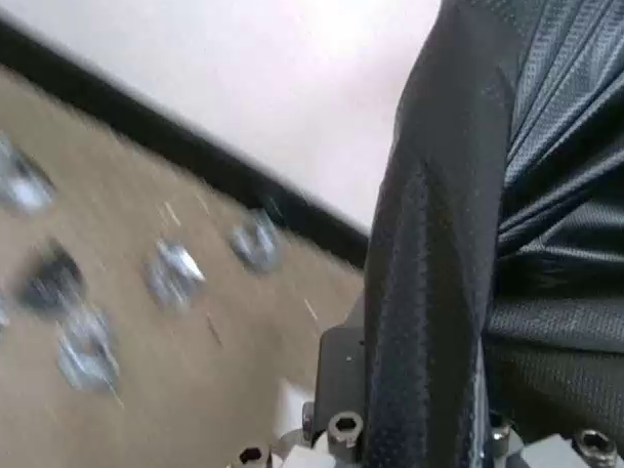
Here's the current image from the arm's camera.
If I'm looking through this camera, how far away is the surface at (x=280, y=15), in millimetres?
494 mm.
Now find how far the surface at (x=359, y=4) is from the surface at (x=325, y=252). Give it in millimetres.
261 mm.
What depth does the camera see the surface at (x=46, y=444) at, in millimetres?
441 mm.
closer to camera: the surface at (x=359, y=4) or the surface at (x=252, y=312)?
The surface at (x=359, y=4).
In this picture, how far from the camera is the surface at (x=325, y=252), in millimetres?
663 mm.
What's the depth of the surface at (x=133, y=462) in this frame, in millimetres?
463 mm.
